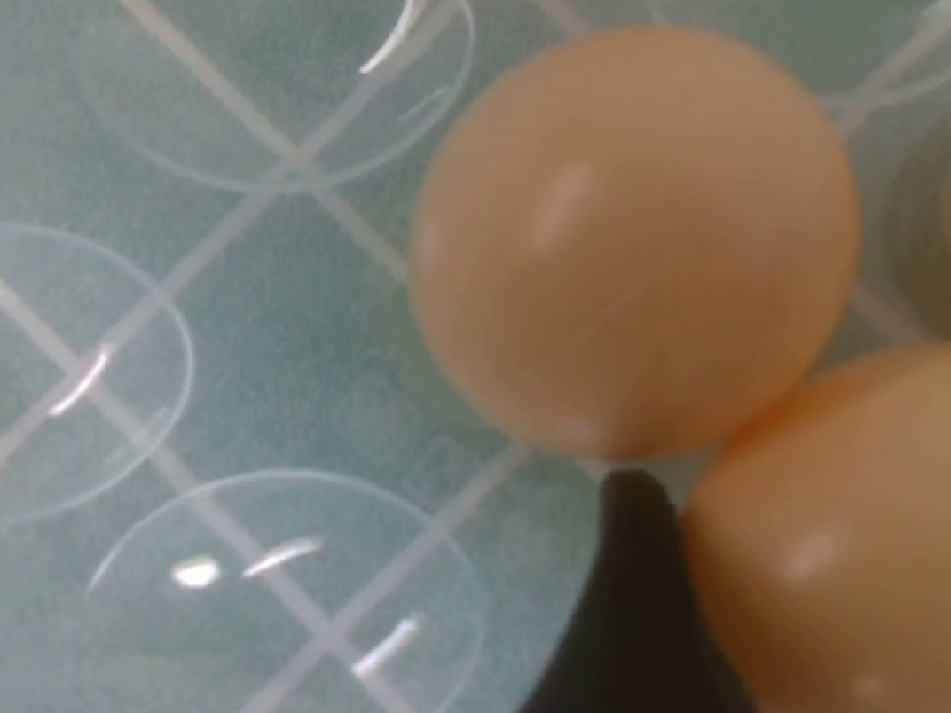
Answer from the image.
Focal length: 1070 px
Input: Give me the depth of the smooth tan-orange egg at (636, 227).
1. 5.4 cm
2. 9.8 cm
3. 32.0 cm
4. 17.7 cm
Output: 2. 9.8 cm
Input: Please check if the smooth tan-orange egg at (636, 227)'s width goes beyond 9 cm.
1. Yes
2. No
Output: 2. No
